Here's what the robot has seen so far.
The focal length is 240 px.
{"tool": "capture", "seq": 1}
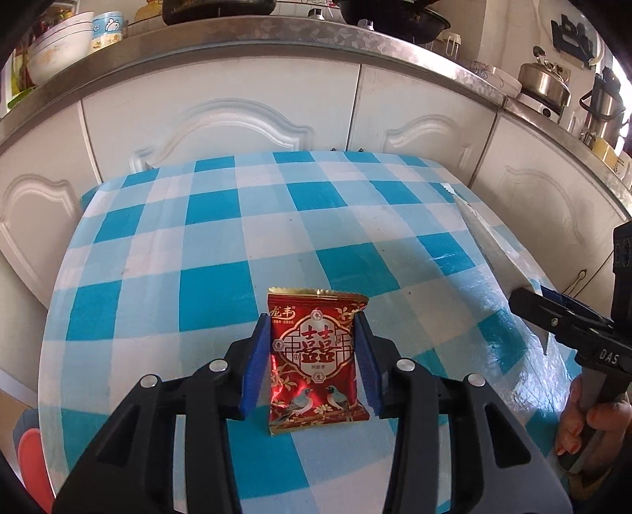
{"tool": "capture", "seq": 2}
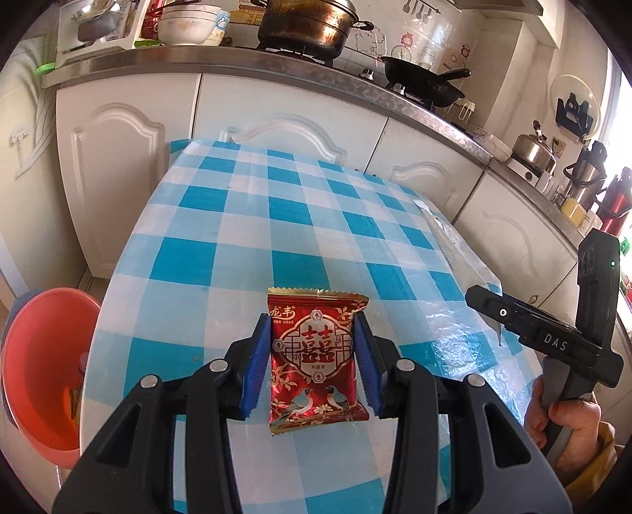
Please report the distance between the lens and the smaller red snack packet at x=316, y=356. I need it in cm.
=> 11.2
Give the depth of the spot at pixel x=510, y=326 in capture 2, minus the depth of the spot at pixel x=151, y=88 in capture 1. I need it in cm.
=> -7.5
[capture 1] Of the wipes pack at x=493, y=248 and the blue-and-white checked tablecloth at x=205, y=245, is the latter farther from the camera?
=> Yes.
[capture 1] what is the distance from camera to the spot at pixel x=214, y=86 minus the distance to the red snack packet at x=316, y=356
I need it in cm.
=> 12.8
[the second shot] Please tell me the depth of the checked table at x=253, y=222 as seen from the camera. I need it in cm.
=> 27.4
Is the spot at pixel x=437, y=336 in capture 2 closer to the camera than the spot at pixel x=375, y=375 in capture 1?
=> No.
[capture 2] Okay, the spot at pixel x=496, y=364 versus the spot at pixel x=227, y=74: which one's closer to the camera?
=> spot at pixel x=496, y=364
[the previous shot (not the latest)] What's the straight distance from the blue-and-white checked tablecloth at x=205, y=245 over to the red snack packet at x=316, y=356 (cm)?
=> 13.8
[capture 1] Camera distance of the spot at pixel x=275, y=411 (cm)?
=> 10.5
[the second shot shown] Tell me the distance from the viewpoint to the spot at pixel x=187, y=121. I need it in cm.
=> 38.8
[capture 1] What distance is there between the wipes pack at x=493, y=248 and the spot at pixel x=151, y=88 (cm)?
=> 39.6
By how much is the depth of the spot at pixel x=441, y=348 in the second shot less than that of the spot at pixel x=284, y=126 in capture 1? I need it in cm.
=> 9.6
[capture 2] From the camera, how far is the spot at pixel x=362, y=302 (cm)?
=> 12.3
